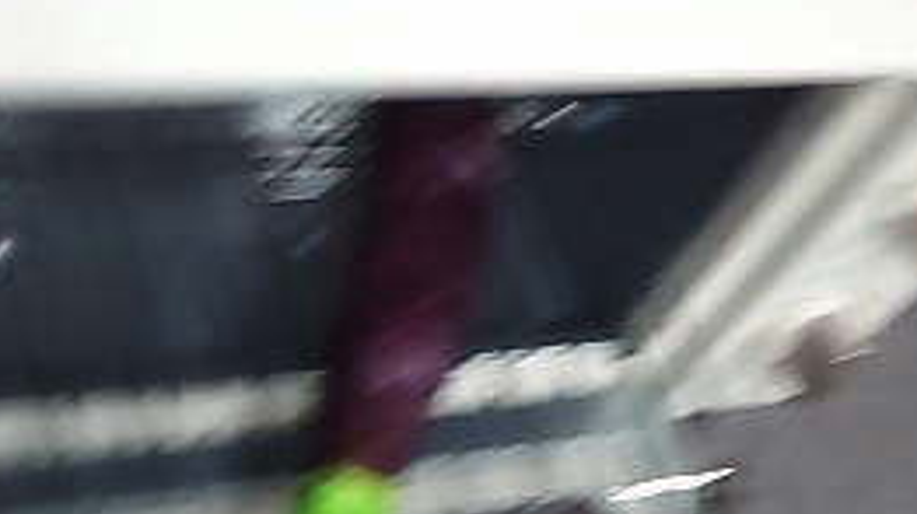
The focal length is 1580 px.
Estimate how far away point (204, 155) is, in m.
0.49
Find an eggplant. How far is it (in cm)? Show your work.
Location: (414, 274)
Opposite edges: (339, 336), (451, 364)
Span in the image = sqrt((451 - 339)**2 + (364 - 336)**2) = 115 px
Physical span ~ 2.8 cm
Depth = focal length * physical span / span in the image = 1580 * 2.8 / 115 = 38.5 cm
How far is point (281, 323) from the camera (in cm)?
45.9
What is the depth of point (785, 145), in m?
0.41
